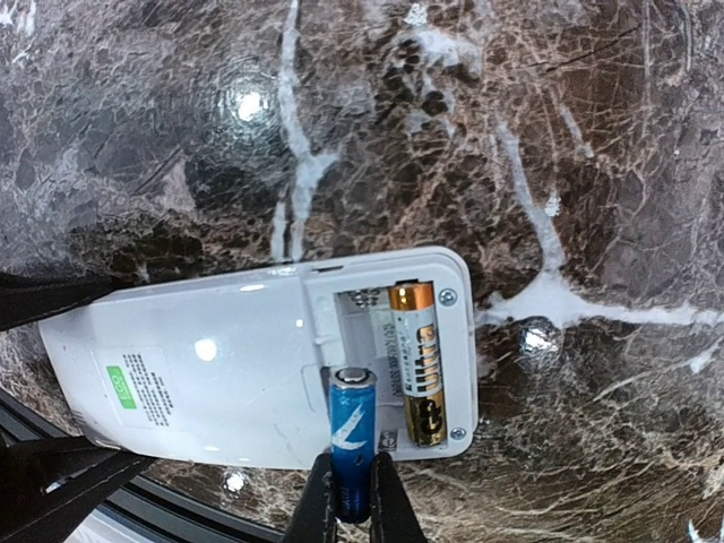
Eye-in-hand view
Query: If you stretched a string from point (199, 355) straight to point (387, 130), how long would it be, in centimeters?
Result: ~7.2 cm
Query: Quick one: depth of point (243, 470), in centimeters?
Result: ~12.3 cm
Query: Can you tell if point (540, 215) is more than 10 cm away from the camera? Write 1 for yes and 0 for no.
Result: 0
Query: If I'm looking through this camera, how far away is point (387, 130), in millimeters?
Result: ~86 mm
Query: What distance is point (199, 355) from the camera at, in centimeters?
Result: ~9.1 cm
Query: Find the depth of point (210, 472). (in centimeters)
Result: ~12.8 cm
